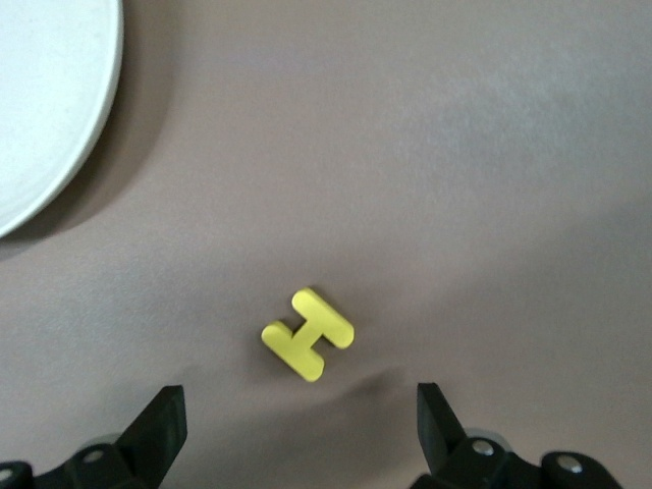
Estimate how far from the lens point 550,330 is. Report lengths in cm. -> 17.0 cm.
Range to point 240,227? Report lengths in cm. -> 17.6 cm.
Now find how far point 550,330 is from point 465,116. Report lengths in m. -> 0.100 m.
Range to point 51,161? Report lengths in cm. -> 17.4 cm.
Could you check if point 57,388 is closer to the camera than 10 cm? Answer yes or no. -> No.
